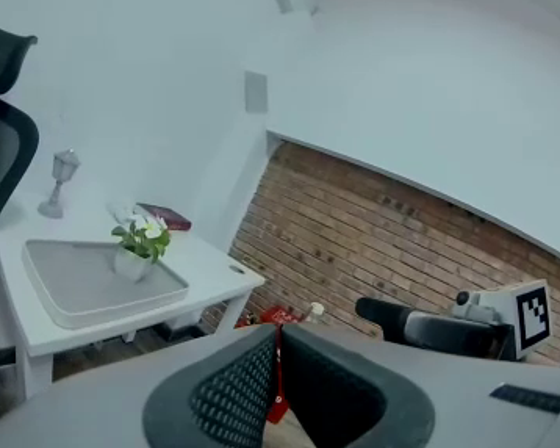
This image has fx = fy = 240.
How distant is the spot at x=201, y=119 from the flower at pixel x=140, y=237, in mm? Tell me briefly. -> Between the flower at pixel x=140, y=237 and the spot at x=201, y=119, the distance is 781 millimeters.
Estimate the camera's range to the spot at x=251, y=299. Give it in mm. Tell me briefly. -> Looking through the camera, the spot at x=251, y=299 is about 1344 millimeters away.
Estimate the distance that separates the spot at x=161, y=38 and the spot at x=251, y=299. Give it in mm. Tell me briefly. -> The 3D distance between the spot at x=161, y=38 and the spot at x=251, y=299 comes to 1335 millimeters.
